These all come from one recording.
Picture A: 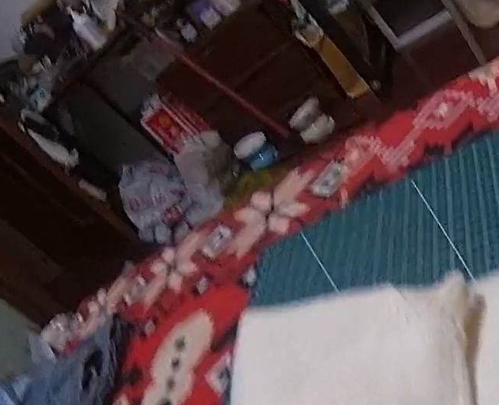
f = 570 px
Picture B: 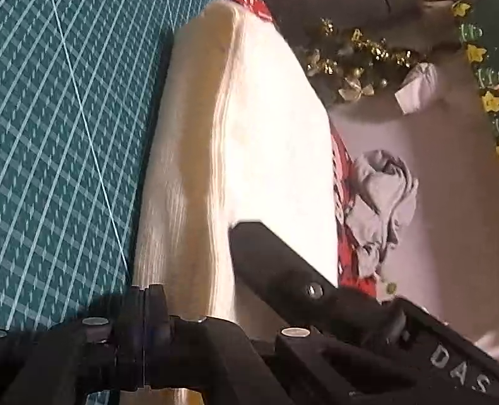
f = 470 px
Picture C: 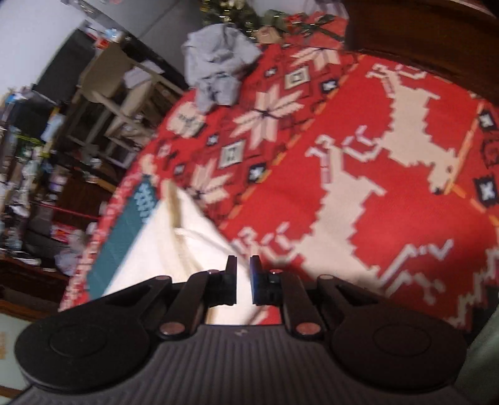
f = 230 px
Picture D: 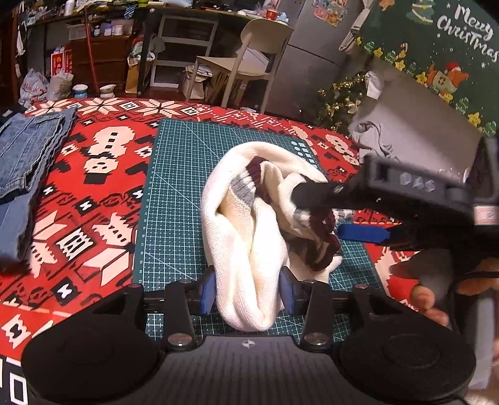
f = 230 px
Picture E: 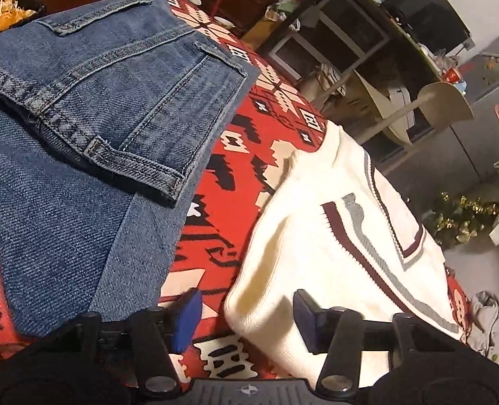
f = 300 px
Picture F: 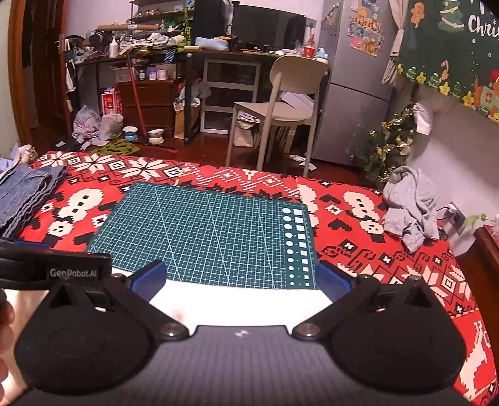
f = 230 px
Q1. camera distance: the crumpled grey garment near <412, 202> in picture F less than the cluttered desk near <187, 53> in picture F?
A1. Yep

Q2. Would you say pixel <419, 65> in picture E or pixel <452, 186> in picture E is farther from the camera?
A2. Pixel <452, 186> in picture E

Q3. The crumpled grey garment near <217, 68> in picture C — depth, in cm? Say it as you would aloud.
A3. Thirty-one centimetres

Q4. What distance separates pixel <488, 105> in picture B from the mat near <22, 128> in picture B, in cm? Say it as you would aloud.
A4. One hundred forty-two centimetres

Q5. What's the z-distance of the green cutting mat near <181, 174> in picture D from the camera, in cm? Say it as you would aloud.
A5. Twenty-nine centimetres

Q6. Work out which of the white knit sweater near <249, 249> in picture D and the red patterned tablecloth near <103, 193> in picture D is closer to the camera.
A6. The white knit sweater

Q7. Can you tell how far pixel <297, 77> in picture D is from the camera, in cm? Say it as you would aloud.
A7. One hundred fifty centimetres

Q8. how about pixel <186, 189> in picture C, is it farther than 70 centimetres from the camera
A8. Nope

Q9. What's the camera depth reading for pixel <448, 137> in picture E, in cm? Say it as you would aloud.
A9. One hundred forty-one centimetres

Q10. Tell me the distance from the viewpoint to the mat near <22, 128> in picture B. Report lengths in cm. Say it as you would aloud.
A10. Fourteen centimetres

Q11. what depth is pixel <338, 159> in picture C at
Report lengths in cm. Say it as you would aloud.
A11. Eighteen centimetres

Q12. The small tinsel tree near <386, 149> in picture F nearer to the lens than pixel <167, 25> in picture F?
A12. Yep

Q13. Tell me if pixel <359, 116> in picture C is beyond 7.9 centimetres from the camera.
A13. Yep

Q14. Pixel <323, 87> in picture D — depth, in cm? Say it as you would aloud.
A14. One hundred fifty-nine centimetres

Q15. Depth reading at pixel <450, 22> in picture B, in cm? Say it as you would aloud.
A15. One hundred fifty centimetres

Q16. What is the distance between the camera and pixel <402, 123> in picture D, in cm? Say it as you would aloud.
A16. One hundred eleven centimetres

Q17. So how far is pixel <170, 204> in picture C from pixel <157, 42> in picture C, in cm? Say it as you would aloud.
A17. One hundred fifty centimetres

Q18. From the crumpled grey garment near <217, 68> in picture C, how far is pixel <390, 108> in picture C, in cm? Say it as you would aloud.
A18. Twenty-five centimetres

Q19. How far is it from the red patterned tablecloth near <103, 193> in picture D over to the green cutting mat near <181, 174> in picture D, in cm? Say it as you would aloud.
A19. Eleven centimetres

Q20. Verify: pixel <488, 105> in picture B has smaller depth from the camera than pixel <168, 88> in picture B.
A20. Nope

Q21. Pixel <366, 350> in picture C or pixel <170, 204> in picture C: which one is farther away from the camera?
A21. Pixel <170, 204> in picture C

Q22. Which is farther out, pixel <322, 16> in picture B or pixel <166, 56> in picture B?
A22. Pixel <322, 16> in picture B

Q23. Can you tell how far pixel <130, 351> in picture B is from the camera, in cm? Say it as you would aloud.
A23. Ten centimetres

